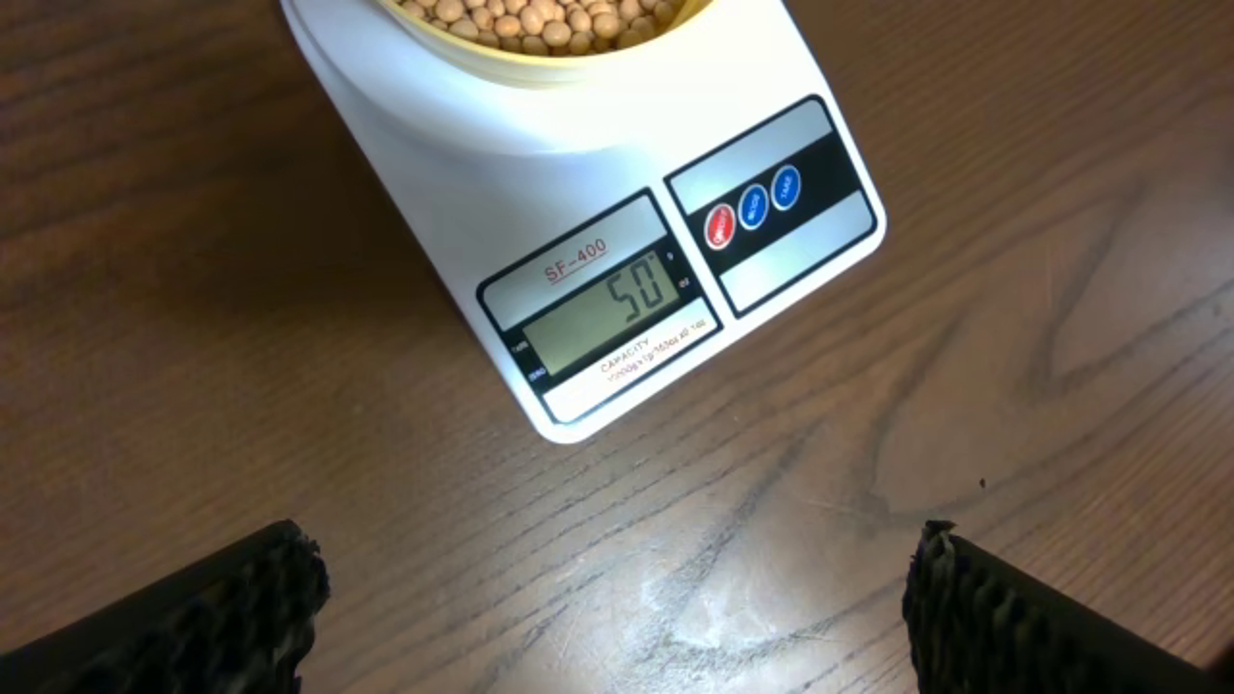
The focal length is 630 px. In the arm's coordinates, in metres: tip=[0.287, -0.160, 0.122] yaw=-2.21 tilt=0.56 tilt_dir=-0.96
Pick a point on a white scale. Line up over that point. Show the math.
White scale: at (637, 209)
Where the gripper would land: (547, 467)
Gap right in the image ~ 0.026 m
Gap up in the image ~ 0.088 m
Image right, in the arm's axes = (cos(yaw), sin(yaw)) = (cos(-2.21), sin(-2.21)) = (-0.597, -0.803)
Image up, in the arm's axes = (-sin(yaw), cos(yaw)) = (0.803, -0.597)
Move = gap right * image right + gap up * image up = 0.026 * (-0.597, -0.803) + 0.088 * (0.803, -0.597) = (0.055, -0.073) m
Target = tip + move = (0.287, -0.160) + (0.055, -0.073) = (0.342, -0.233) m
Distance to move = sqrt(0.055**2 + (-0.073)**2) = 0.091 m
Lined up before moving (within 0.02 m)? 0.091 >= 0.02, so no
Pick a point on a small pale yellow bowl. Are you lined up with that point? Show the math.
Small pale yellow bowl: at (511, 68)
Where the gripper would land: (547, 467)
Gap right in the image ~ -0.017 m
Gap up in the image ~ 0.108 m
Image right, in the arm's axes = (cos(yaw), sin(yaw)) = (cos(-2.21), sin(-2.21)) = (-0.597, -0.803)
Image up, in the arm's axes = (-sin(yaw), cos(yaw)) = (0.803, -0.597)
Move = gap right * image right + gap up * image up = -0.017 * (-0.597, -0.803) + 0.108 * (0.803, -0.597) = (0.097, -0.051) m
Target = tip + move = (0.287, -0.160) + (0.097, -0.051) = (0.384, -0.211) m
Distance to move = sqrt(0.097**2 + (-0.051)**2) = 0.110 m
Lined up (within 0.02 m)? 0.110 >= 0.02, so no
